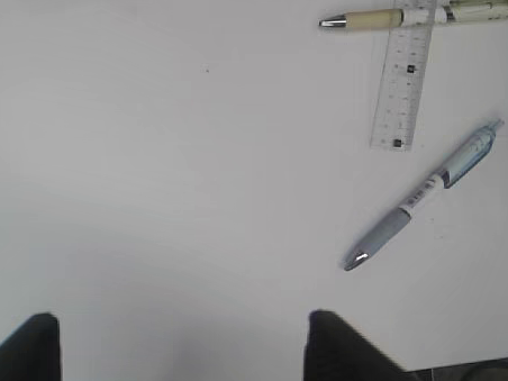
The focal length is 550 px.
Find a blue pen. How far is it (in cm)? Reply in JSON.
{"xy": [479, 143], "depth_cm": 37.6}
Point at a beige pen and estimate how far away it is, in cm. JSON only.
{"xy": [483, 8], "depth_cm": 37.6}
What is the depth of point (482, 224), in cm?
38.3
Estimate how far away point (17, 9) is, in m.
0.358
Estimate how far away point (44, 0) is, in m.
0.359
